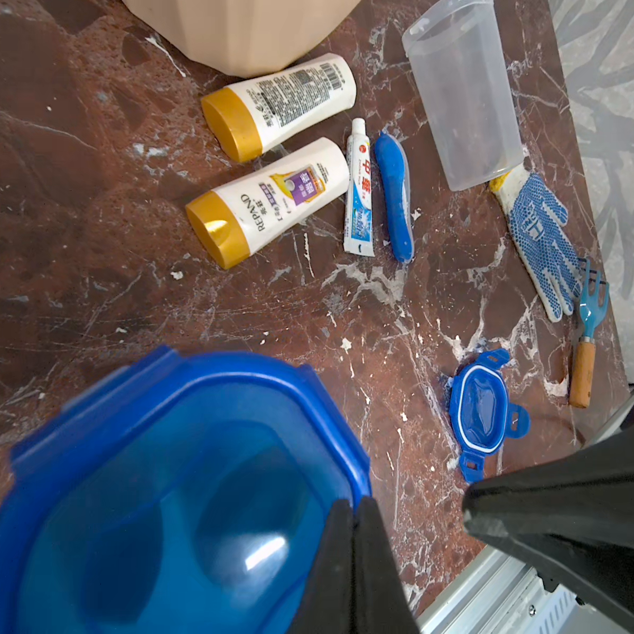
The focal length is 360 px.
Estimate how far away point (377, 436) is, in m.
0.289
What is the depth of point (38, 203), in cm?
18.3
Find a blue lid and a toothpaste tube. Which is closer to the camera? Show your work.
Blue lid: pixel (488, 419), depth ≈ 36.7 cm
Toothpaste tube: pixel (357, 243), depth ≈ 29.0 cm
Comparison: 29.0 < 36.7
Closer to the camera: toothpaste tube
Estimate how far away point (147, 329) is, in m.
0.205
